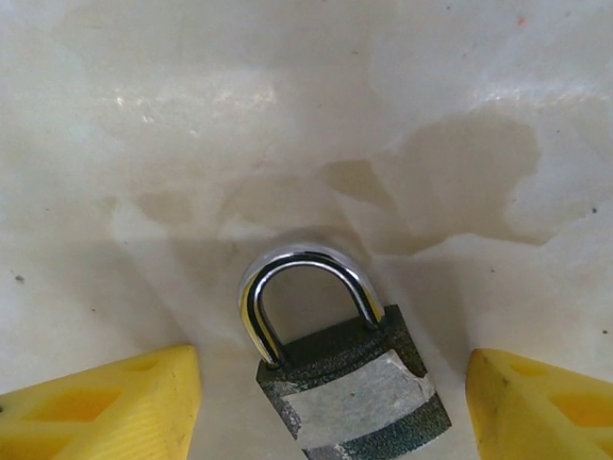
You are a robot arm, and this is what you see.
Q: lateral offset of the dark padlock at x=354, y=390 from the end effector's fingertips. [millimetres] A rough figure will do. 4 mm to the right
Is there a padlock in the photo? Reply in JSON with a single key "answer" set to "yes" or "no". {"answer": "yes"}
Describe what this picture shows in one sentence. A dark padlock with a shiny metal shackle lies on a pale, stained surface between two yellow gripper fingers.
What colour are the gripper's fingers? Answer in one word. Yellow
